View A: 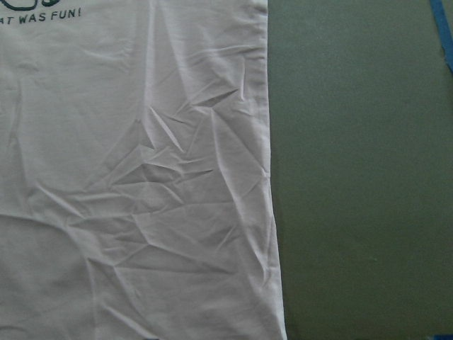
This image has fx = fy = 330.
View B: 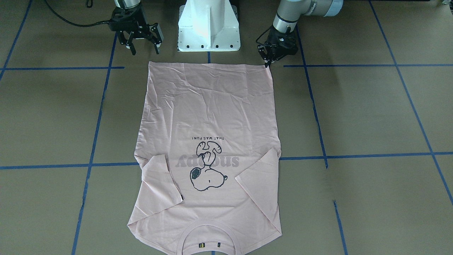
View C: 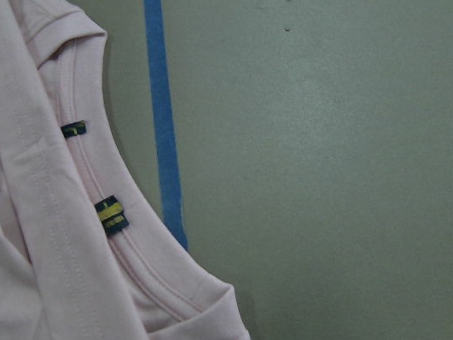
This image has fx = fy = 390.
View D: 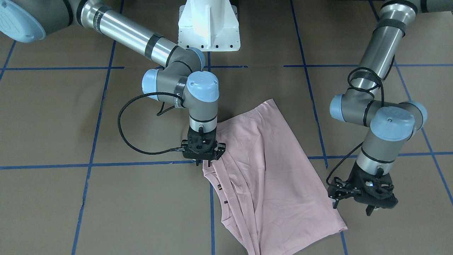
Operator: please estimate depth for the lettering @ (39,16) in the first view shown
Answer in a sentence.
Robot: It's 33.3 cm away.
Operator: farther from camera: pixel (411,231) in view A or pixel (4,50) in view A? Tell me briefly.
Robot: pixel (4,50) in view A
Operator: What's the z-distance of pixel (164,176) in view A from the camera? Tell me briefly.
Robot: 27.1 cm or so.
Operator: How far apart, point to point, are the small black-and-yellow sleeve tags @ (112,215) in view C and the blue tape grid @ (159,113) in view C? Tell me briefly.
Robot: Somewhere around 5.8 cm.
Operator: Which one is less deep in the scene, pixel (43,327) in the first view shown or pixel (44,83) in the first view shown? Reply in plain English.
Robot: Pixel (43,327) in the first view shown, by the look of it.
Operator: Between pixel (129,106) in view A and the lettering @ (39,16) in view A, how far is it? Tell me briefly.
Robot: ~15.1 cm
